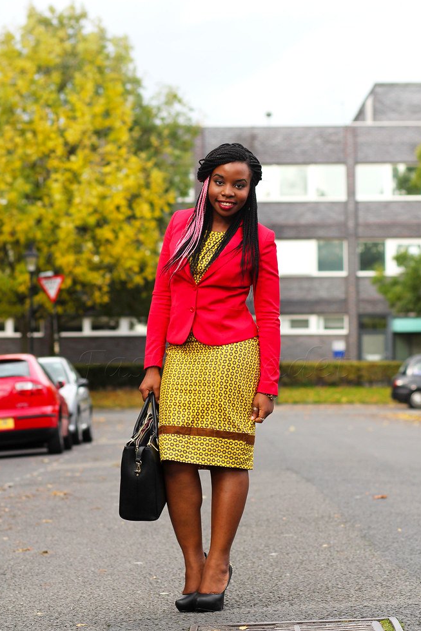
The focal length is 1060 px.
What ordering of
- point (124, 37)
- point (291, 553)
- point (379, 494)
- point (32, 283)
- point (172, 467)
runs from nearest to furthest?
point (172, 467)
point (291, 553)
point (379, 494)
point (32, 283)
point (124, 37)

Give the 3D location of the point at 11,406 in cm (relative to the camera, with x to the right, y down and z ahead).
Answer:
(-271, 124, 1440)

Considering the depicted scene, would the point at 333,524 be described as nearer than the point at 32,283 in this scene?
Yes

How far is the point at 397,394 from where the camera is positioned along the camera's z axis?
2941 centimetres

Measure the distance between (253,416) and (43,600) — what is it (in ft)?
4.55

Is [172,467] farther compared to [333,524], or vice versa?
[333,524]

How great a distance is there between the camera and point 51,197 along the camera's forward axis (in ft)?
93.8

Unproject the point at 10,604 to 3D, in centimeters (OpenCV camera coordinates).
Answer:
(-95, 137, 502)

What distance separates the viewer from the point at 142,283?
32.5 meters

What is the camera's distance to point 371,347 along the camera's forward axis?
48.6 m

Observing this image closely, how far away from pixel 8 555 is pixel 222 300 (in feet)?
8.62

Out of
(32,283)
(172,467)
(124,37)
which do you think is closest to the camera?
(172,467)

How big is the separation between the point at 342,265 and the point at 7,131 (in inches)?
896

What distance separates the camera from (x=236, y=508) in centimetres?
475

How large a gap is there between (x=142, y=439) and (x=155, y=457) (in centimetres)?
10

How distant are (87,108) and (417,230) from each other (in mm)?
22814

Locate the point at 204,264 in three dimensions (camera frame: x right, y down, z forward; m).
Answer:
(-0.03, -0.23, 4.80)

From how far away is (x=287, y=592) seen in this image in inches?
200

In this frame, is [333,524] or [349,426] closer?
[333,524]

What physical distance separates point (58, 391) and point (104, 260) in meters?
14.1

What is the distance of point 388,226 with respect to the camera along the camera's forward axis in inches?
1903

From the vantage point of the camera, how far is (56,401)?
14.7 meters

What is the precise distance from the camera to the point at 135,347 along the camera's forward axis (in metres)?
49.7
